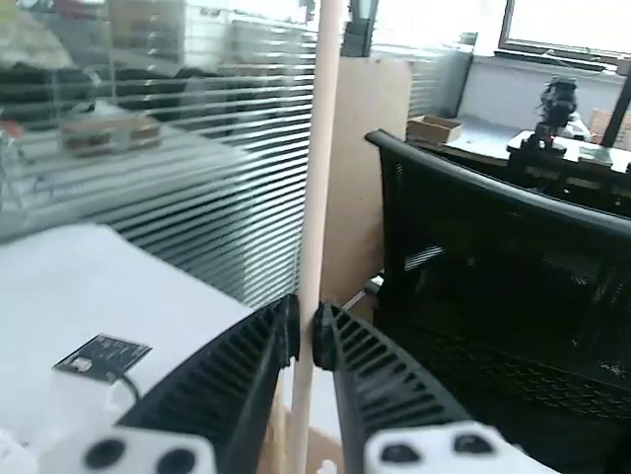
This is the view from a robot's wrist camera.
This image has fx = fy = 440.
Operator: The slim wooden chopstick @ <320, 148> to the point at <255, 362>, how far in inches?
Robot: 2.2
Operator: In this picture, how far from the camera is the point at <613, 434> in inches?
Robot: 24.7
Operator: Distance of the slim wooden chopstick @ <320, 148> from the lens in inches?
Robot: 4.7
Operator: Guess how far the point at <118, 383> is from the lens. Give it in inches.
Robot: 15.8
